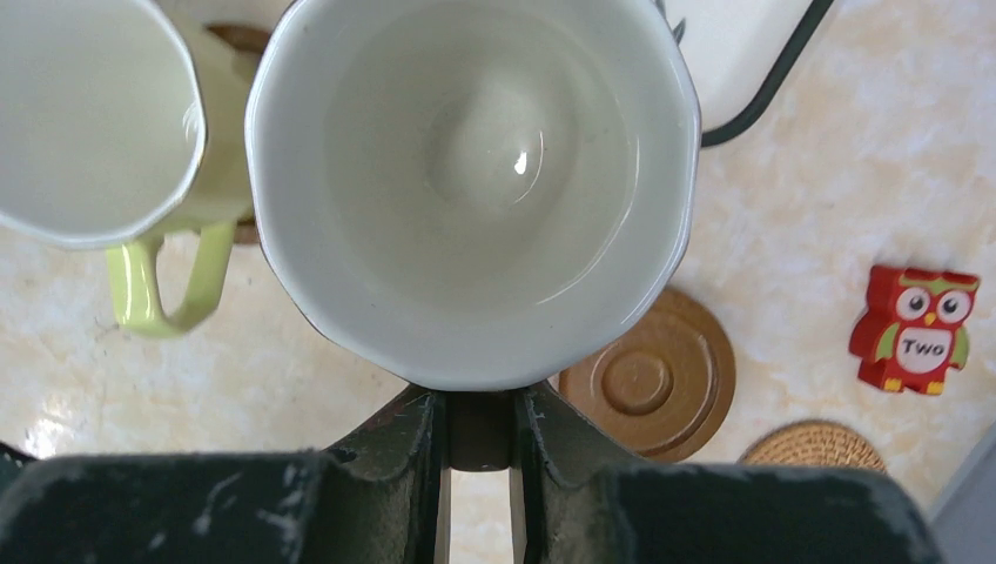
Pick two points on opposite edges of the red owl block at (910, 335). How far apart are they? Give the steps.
Real size ≈ 6.7 cm
Opposite edges: (902, 388), (921, 269)
Size in pixels = sqrt((921 - 902)^2 + (388 - 269)^2) = 121 px
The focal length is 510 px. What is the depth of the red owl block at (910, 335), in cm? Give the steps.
Depth = focal length * real size / size in pixels = 510 * 6.7 / 121 = 28.2 cm
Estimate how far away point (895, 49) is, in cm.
26.8
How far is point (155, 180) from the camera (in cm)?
16.4
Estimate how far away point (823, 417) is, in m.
0.303
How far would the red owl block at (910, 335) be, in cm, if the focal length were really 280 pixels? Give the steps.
Depth = focal length * real size / size in pixels = 280 * 6.7 / 121 = 15.5 cm
